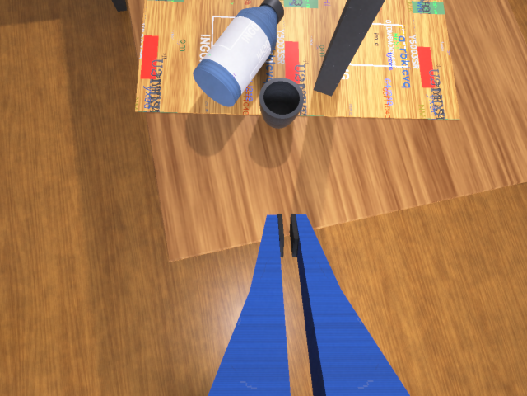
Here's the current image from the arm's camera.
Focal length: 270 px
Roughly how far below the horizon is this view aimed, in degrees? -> 79 deg.
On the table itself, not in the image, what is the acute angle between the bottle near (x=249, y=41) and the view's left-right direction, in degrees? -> 58 deg.
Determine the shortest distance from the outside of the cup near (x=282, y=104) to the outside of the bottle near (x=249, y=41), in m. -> 0.020 metres.
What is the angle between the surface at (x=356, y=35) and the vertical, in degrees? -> 0 deg.
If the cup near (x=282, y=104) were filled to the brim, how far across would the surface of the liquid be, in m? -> 0.042 metres.
